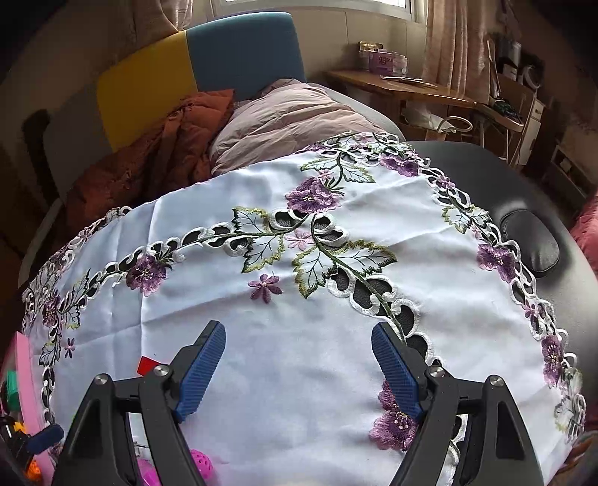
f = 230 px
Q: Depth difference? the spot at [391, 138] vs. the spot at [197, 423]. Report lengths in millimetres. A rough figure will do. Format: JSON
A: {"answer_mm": 214}
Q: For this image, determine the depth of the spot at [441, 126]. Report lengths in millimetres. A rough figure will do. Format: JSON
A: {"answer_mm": 659}
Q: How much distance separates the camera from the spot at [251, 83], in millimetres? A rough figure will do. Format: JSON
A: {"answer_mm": 587}
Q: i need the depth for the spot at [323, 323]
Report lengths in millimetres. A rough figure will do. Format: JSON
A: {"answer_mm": 173}
